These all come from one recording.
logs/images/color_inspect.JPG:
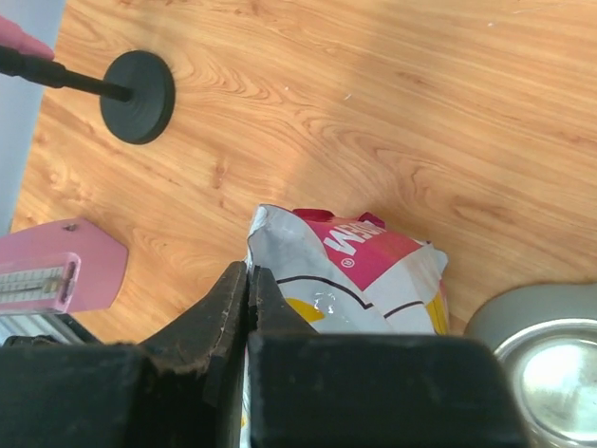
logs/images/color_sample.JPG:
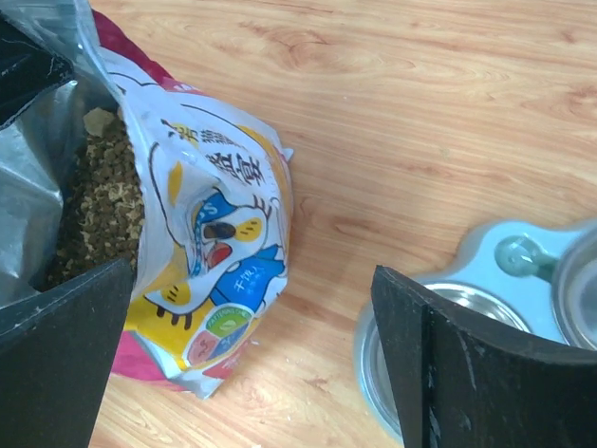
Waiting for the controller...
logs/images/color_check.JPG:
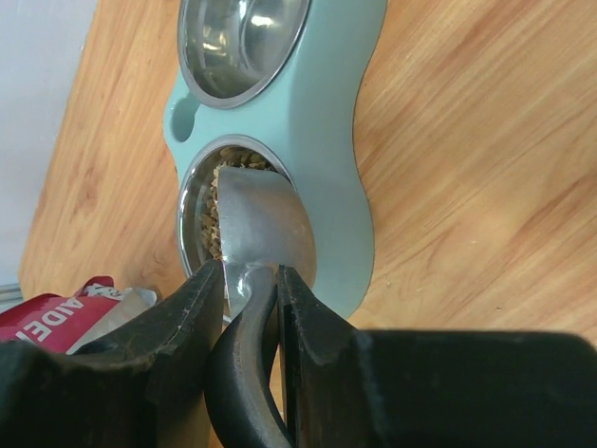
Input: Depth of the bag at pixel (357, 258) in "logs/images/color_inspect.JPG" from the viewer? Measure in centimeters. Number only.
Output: 19.3
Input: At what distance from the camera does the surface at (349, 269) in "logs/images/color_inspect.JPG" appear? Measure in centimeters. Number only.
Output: 18.0
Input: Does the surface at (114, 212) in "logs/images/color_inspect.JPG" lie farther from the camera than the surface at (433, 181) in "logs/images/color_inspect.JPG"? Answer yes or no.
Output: Yes
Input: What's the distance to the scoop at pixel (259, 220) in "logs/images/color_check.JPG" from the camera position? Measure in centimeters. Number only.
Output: 17.0
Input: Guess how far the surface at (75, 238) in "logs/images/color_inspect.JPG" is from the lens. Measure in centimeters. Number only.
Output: 48.1
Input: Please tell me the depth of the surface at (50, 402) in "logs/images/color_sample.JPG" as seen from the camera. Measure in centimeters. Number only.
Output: 8.9
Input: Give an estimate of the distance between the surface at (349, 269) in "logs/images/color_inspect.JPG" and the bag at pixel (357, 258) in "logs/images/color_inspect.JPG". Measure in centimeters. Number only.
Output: 1.4
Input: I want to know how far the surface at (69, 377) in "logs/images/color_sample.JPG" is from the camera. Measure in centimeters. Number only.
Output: 9.8
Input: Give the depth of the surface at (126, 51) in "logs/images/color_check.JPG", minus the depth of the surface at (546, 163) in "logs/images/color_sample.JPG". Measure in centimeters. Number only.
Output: 6.5
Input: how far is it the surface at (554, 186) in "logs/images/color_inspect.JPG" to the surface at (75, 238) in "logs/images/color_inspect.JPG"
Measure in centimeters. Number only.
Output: 49.8
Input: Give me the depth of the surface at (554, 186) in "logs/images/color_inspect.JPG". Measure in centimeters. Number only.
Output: 33.0
